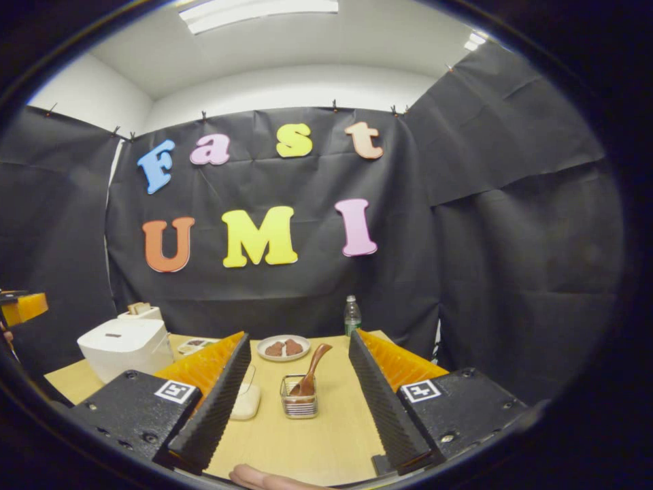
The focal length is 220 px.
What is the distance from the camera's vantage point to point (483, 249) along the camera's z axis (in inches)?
30.19

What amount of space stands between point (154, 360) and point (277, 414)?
348 millimetres

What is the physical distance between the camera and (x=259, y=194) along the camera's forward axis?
101.7 centimetres

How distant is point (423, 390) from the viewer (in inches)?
2.59

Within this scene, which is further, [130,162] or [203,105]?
[203,105]

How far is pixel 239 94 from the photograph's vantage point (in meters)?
1.16

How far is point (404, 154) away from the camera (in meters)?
1.09

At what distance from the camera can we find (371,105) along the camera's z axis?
1.17 meters

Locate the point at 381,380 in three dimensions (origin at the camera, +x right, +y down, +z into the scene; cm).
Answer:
(3.0, 7.5, 8.7)

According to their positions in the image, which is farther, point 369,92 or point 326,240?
point 369,92

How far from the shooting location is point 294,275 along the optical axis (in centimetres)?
99.6

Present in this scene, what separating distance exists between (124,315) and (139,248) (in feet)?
1.53

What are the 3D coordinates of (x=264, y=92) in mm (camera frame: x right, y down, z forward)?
(-393, -1262, 1171)

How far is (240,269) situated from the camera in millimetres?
968

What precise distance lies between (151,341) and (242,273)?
61.4 cm

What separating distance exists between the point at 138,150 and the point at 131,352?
1342 mm

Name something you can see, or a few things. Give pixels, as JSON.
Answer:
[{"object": "wire chopstick holder", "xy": [298, 403]}]

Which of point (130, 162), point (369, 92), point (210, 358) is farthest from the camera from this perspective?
point (369, 92)
